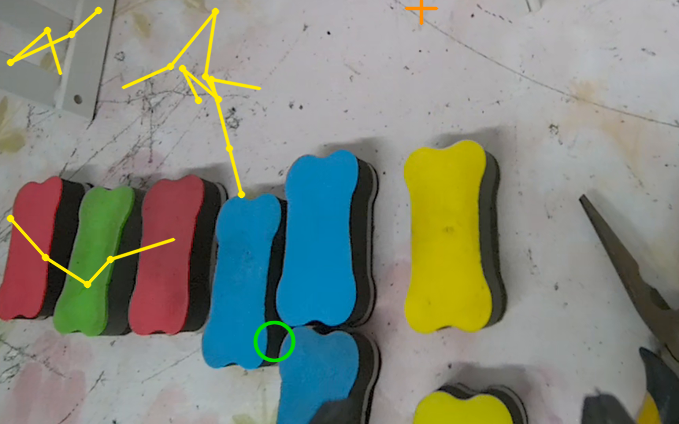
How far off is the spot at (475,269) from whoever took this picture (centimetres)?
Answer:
The camera is 20.4 cm from the spot at (475,269).
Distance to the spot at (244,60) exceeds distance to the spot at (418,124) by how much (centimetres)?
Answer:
It's 6.7 cm deeper.
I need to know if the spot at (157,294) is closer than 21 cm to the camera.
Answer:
no
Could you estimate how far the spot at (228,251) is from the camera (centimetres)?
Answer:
Around 27.2 cm.
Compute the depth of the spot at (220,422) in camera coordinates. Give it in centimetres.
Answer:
Roughly 28.1 cm from the viewpoint.
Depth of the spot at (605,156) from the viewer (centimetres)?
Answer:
It's about 20.1 cm away.
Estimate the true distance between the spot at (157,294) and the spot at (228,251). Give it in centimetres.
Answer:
Around 4.3 cm, point to point.
